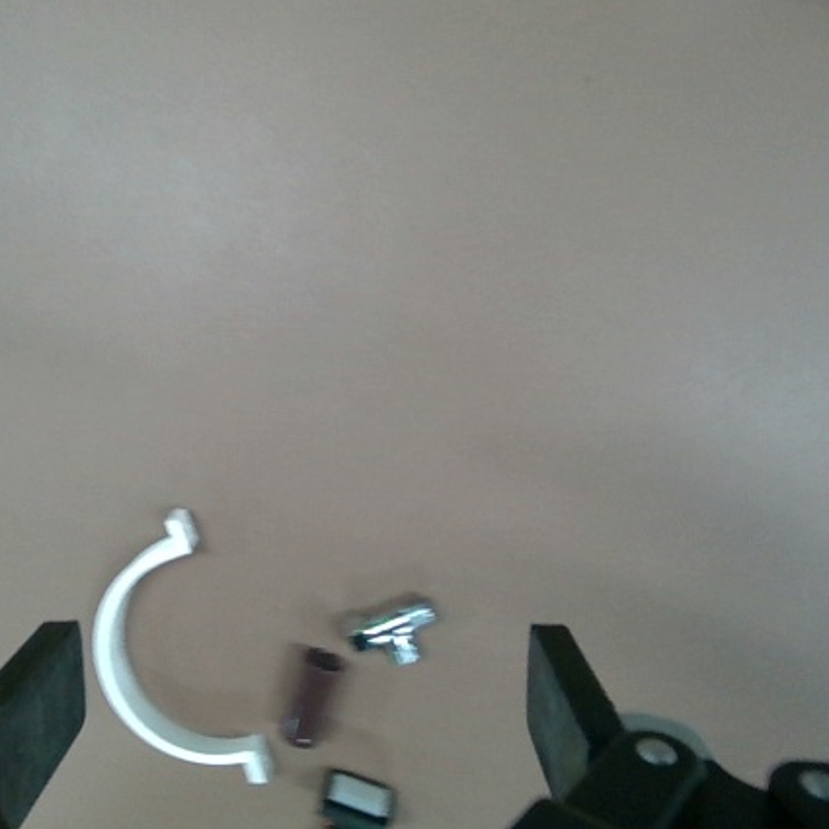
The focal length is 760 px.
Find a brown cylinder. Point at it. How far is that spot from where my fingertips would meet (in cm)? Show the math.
Where the fingertips would meet: pixel (305, 667), depth: about 16.4 cm
Brown cylinder: pixel (322, 666), depth: about 52.2 cm
Forward = object depth - fingertip depth = 52.2 - 16.4 = 35.8 cm
Right of the fingertips: about -1.1 cm
Down from the fingertips: about 13.5 cm
Total distance = sqrt(forward^2 + right^2 + down^2) = sqrt(35.8^2 + (-1.1)^2 + 13.5^2) = 38.3 cm
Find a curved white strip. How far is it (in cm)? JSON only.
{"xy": [172, 738], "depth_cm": 54.3}
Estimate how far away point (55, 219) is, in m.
0.539
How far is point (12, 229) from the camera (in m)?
0.542
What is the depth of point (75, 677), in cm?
15.0
